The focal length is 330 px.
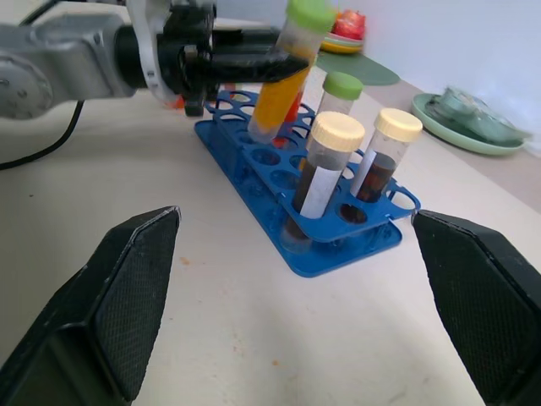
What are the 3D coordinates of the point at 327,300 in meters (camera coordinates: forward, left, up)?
(0.249, -0.046, -0.074)

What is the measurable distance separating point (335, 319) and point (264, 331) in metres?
0.054

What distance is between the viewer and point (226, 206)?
0.305 meters

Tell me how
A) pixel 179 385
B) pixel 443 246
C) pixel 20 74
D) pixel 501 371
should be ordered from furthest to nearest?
pixel 20 74, pixel 179 385, pixel 443 246, pixel 501 371

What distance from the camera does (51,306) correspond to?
0.187 ft

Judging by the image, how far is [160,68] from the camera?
0.235 m

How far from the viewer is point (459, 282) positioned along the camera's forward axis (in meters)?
0.077

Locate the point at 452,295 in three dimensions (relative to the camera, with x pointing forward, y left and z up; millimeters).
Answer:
(80, -45, -23)

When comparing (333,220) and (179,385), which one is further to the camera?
(333,220)

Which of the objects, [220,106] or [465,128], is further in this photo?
[465,128]

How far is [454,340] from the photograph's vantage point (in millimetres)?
79

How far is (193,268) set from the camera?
0.245m

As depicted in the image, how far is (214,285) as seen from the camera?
0.779 feet

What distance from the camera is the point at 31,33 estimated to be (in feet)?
0.771

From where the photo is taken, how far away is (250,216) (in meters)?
0.303

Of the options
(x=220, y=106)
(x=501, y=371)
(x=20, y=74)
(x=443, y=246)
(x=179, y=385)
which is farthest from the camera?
(x=220, y=106)

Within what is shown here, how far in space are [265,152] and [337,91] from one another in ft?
0.270

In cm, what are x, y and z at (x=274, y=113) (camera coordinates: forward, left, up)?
(27.8, -0.7, 7.3)

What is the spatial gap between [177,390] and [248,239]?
127mm

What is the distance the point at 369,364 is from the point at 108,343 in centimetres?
20.0

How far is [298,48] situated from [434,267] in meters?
0.193

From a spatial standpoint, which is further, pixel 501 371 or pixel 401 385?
pixel 401 385

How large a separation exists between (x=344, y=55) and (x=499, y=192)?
0.511 m
